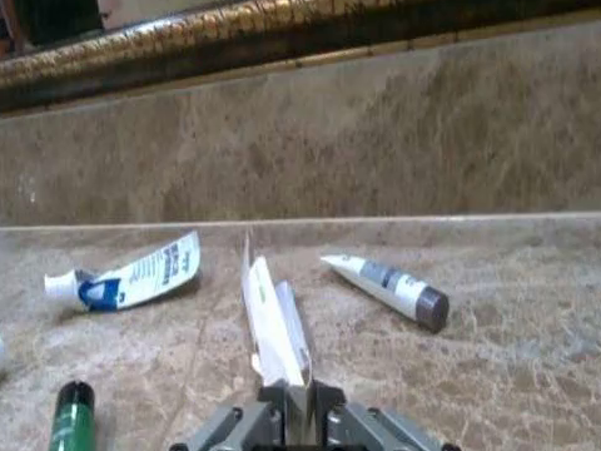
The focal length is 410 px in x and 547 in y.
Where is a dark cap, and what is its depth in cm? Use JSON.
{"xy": [77, 391], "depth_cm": 27.2}
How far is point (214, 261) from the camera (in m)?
0.434
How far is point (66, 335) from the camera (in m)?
0.376
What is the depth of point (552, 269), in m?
0.319
